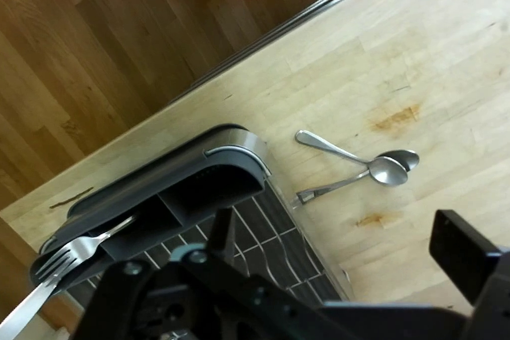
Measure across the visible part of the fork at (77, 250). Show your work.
True span ≈ 12.7 cm
Edges: (36, 275), (135, 217)
Apparent span = sqrt((135 - 36)^2 + (275 - 217)^2) = 115 px
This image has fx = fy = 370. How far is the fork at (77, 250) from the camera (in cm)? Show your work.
Depth = focal length * true span / apparent span = 370 * 12.7 / 115 = 40.9 cm
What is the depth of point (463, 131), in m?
0.502
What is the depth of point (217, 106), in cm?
49.4
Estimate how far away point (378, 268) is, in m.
0.603
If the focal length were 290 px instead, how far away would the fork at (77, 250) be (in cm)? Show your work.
Depth = focal length * true span / apparent span = 290 * 12.7 / 115 = 32.0 cm
